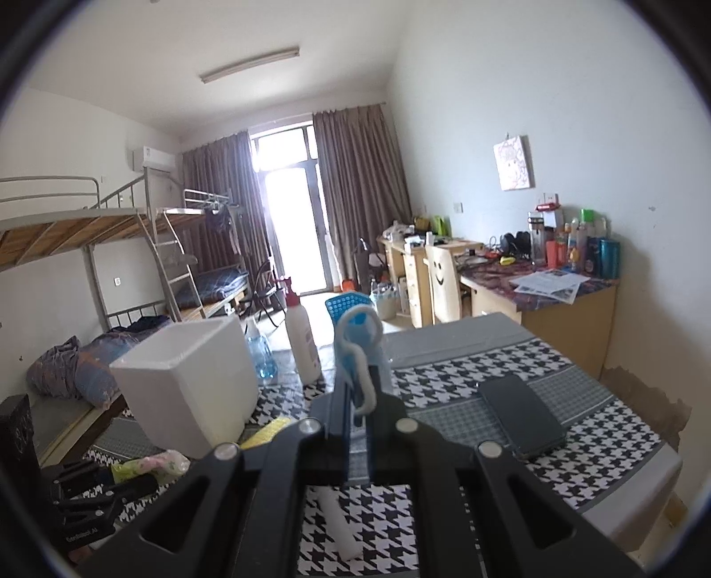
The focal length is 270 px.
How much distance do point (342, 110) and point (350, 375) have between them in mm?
4270

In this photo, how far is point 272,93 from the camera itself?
2.839 meters

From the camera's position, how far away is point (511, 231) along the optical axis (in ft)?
4.750

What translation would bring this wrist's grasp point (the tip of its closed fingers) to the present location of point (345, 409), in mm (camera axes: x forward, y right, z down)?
(-41, -5, 0)

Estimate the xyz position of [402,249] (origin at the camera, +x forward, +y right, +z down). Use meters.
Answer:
(2.147, 0.374, -0.428)

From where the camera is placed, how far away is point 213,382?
322 mm

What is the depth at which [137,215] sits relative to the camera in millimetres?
1434

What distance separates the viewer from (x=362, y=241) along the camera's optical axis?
335.5 cm

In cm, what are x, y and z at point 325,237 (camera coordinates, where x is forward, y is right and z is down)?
(392.8, -46.2, -96.7)

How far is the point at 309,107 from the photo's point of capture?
3.241 meters

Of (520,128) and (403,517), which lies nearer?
(403,517)

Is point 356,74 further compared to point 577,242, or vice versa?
point 356,74

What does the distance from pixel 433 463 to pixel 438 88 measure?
2.624m

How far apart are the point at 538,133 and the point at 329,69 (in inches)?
116.22

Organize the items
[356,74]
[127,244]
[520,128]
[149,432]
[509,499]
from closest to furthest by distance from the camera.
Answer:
[509,499] → [149,432] → [520,128] → [127,244] → [356,74]

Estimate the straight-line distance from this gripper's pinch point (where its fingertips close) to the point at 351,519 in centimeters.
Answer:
20.3

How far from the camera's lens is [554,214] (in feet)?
3.114

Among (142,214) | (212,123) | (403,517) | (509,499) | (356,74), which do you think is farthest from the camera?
(212,123)

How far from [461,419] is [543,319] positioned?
1.680 ft

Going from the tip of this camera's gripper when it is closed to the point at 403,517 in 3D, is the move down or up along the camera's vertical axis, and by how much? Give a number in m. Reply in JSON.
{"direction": "down", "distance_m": 0.177}

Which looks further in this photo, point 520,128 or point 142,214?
point 142,214

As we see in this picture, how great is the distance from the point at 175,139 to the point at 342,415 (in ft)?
16.213

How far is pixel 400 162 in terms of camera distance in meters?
3.526

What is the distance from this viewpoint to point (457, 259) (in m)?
1.317

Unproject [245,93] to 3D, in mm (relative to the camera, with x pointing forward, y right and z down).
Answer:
(2628, -1498, -2816)

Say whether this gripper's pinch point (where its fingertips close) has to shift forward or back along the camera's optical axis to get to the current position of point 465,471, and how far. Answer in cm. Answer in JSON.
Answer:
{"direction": "back", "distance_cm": 6.9}

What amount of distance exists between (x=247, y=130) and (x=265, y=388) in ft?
13.696
